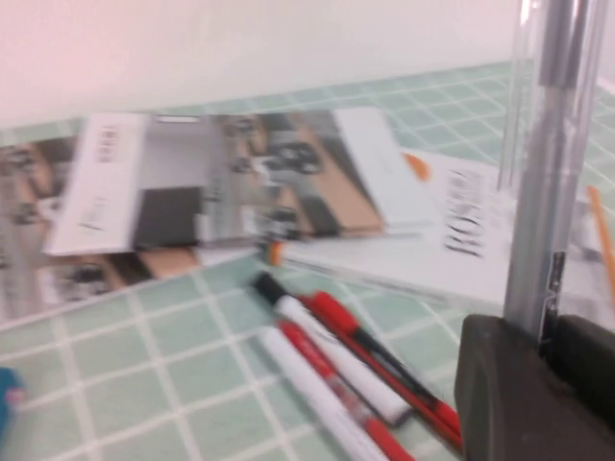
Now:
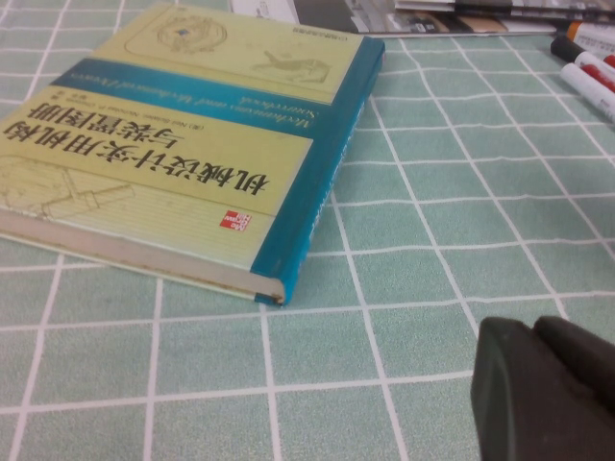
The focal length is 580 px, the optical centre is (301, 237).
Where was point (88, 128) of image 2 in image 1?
out of view
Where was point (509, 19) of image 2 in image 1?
[205, 248]
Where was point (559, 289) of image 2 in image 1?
out of view
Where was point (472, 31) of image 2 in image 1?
[156, 277]
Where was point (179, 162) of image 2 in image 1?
out of view
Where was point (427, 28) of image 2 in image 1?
[95, 288]
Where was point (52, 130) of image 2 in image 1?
out of view
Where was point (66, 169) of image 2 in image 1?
out of view
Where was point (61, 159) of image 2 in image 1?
out of view
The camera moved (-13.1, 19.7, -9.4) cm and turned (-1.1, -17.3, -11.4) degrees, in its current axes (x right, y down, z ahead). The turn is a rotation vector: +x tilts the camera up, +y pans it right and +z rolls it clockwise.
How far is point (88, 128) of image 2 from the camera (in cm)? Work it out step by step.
Match in image 1: out of view, so can't triangulate
Depth by eye ≈ 33.9 cm
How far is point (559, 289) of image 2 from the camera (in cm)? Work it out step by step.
Match in image 1: out of view, so can't triangulate
Depth by eye ≈ 29.8 cm
